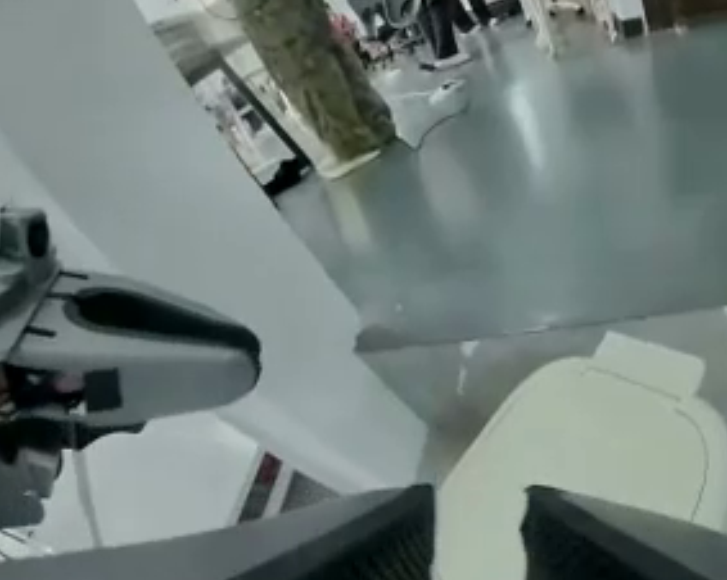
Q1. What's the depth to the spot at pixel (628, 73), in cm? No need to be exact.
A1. about 104 cm

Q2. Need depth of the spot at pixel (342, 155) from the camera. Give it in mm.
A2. about 1585 mm

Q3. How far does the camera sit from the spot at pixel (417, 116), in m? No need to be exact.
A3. about 1.75 m

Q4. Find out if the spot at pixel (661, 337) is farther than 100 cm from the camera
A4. no

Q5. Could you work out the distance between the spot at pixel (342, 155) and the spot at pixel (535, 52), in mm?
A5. about 1298 mm

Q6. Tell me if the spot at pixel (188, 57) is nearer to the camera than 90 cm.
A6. no

